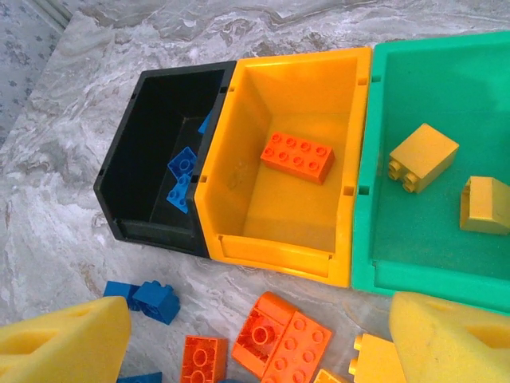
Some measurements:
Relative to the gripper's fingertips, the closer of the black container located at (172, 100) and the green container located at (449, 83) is the green container.
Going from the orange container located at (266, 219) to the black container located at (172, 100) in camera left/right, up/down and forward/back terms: 108mm to the left, 134mm up and 63mm forward.
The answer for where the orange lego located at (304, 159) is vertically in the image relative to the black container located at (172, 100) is down.
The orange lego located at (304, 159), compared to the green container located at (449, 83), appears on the left side in the image.
